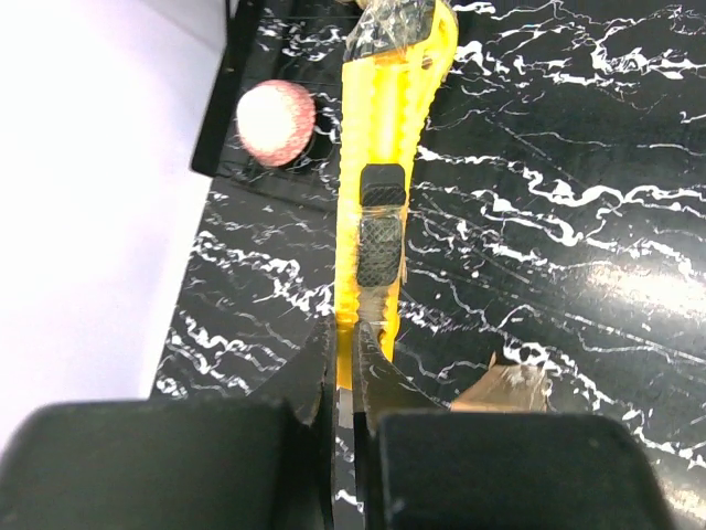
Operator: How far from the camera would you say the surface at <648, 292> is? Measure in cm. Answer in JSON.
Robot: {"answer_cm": 39.9}
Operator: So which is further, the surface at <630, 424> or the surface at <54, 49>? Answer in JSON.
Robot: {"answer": "surface at <54, 49>"}
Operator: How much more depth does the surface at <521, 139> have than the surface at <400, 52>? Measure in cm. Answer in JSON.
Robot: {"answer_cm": 34.6}
